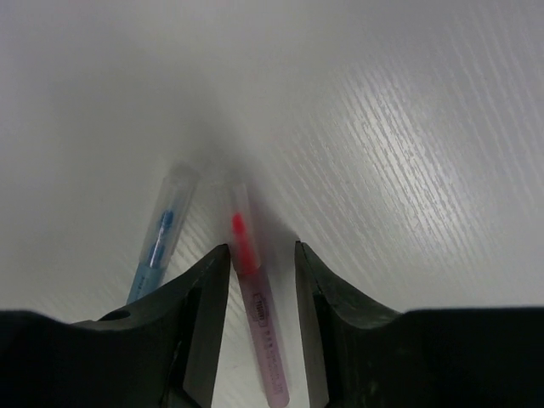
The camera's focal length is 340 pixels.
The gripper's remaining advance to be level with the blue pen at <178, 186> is 0.018 m.
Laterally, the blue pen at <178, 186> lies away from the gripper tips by 0.035 m left.
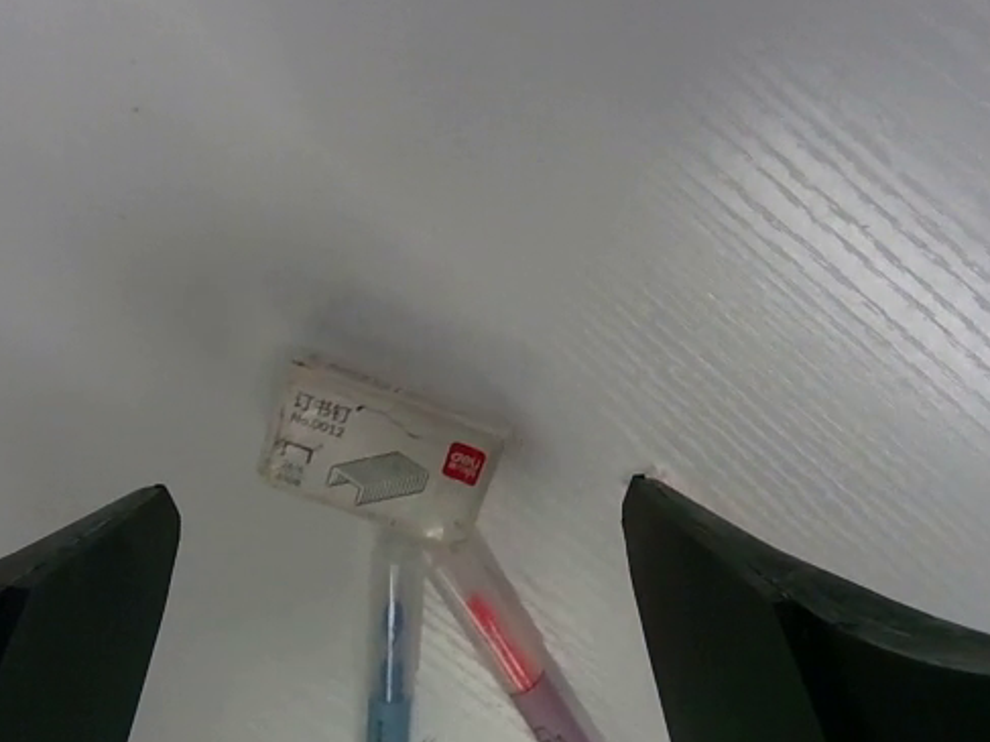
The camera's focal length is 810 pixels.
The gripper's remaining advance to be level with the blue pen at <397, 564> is 0.017 m.
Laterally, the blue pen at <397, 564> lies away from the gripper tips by 0.002 m left.
